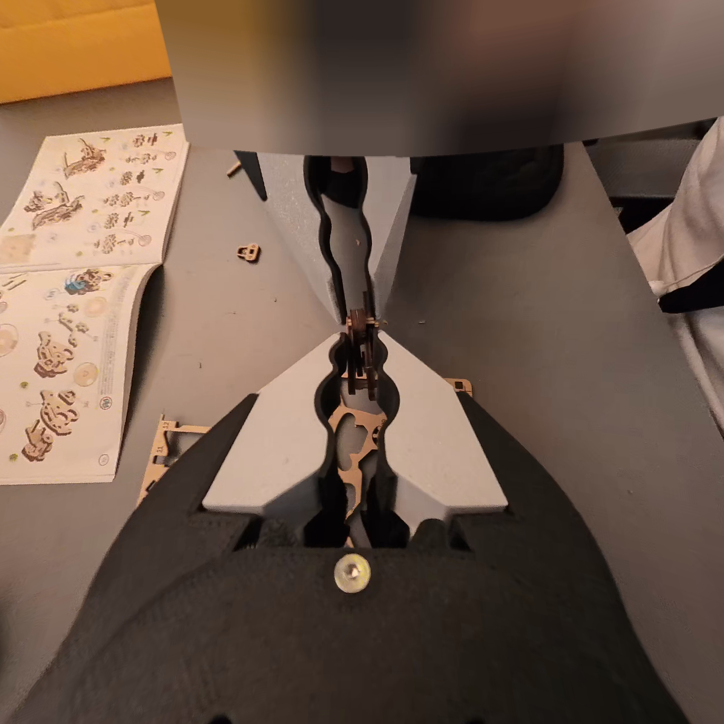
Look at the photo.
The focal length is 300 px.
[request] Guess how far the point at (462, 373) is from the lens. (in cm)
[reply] 18.4
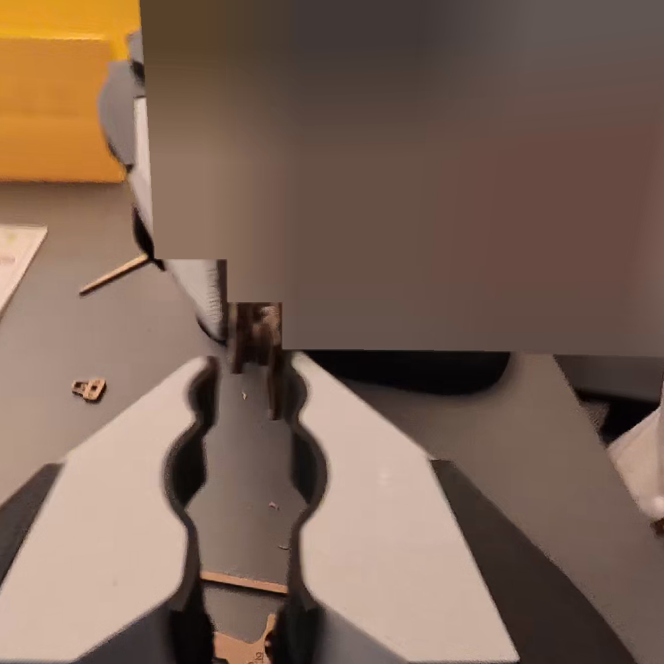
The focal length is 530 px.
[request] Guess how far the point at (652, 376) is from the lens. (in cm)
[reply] 51.3
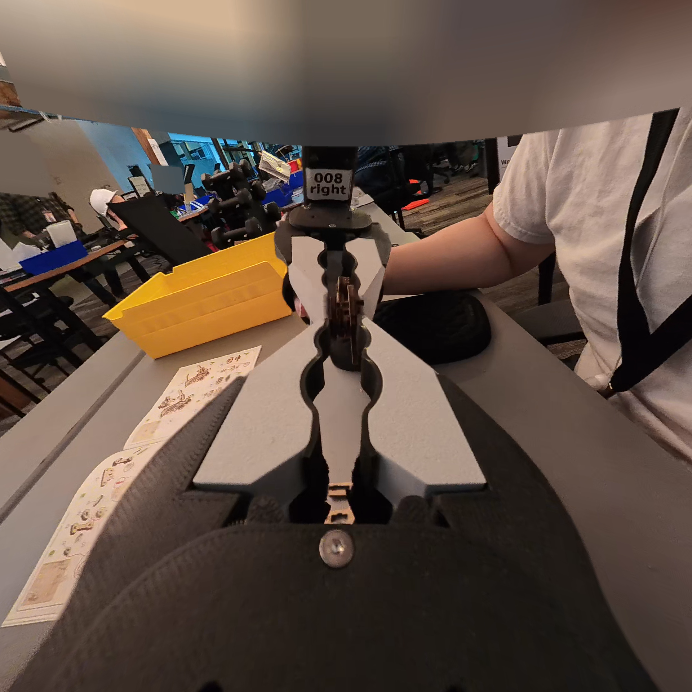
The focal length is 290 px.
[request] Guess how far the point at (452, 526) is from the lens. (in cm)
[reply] 5.7
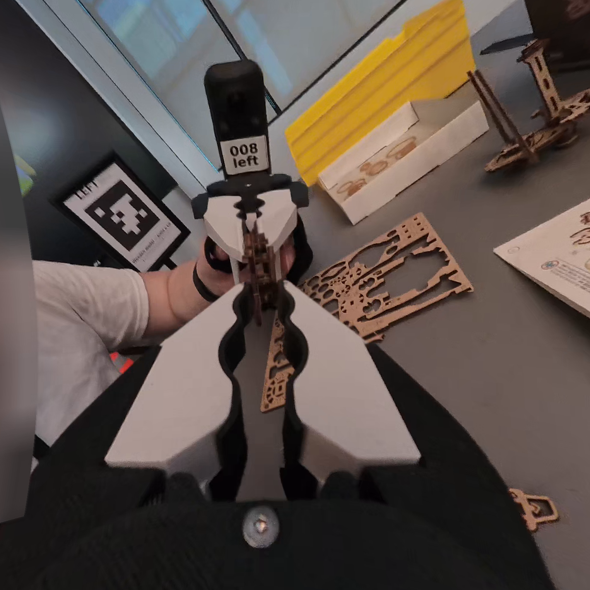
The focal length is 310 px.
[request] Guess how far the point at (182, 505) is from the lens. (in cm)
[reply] 5.0
